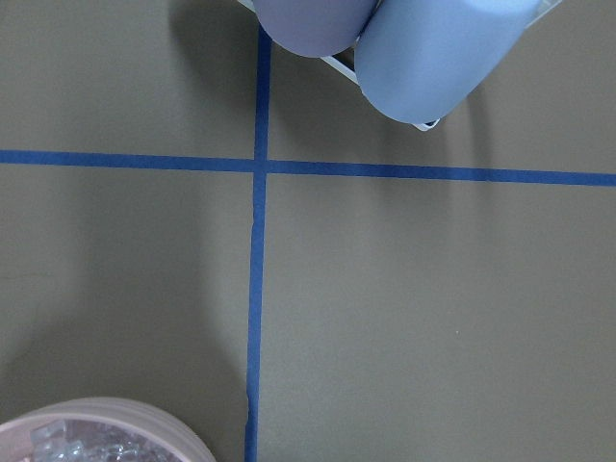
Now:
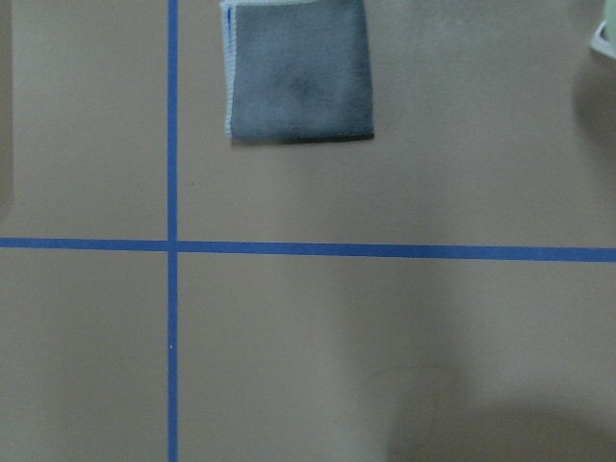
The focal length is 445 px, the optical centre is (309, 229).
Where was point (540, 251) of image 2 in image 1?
[135, 158]
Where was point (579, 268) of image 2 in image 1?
[170, 174]
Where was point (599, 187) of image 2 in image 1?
[186, 99]
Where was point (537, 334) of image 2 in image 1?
[133, 238]
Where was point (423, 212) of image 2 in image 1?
[25, 116]
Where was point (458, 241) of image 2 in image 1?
[59, 146]
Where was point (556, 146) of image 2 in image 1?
[150, 58]
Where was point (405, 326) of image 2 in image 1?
[7, 235]
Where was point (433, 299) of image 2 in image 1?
[35, 206]
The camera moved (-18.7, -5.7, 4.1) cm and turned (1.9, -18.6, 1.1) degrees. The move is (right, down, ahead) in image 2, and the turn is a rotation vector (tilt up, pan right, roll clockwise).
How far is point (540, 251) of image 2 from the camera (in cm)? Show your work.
Same point in image 1: (135, 158)
Lens distortion: small
Without the rotation = (135, 158) rotated by (-1.9, 18.6, -1.1) degrees = (287, 179)
Disparity in x = 287 − 540 = -253 px
Pixels from centre = 287 − 309 = -22 px
Depth = (focal length × move right − pixels from centre × move ahead) ÷ disparity = (445 × (-18.7) − (-22) × 4.1) ÷ (-253) = (-8321.5 − (-90.2)) ÷ (-253) = -8231.3 ÷ (-253) = 32.5 cm
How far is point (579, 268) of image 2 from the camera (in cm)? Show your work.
Same point in image 1: (170, 174)
Lens distortion: small
Without the rotation = (170, 174) rotated by (-1.9, 18.6, -1.1) degrees = (318, 192)
Disparity in x = 318 − 579 = -261 px
Pixels from centre = 318 − 309 = 9 px
Depth = (focal length × move right − pixels from centre × move ahead) ÷ disparity = (445 × (-18.7) − 9 × 4.1) ÷ (-261) = (-8321.5 − 36.9) ÷ (-261) = -8358.4 ÷ (-261) = 32.0 cm
